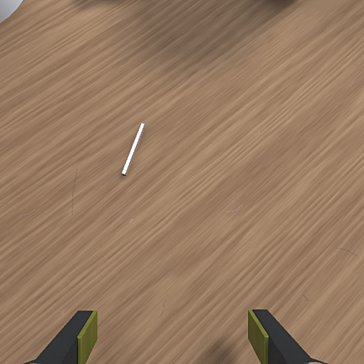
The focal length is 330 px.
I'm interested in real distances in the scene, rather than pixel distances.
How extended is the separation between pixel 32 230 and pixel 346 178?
6.41 inches

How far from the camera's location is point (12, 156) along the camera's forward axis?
0.170 m

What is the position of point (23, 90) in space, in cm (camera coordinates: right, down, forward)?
(-9.2, -5.3, 18.6)

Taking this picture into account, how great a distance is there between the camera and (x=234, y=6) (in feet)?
0.709

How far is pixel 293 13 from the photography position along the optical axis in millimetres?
215

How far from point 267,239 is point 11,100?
0.525ft

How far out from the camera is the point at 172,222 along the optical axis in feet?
0.529

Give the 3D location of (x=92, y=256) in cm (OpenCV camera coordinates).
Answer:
(-4.3, 3.6, 15.3)

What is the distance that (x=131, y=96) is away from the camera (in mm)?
187

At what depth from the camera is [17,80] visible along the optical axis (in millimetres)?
188

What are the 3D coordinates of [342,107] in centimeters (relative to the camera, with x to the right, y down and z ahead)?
(9.2, -4.2, 19.0)

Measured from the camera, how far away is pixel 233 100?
189mm

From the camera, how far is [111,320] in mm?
144

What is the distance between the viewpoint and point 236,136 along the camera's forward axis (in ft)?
0.592
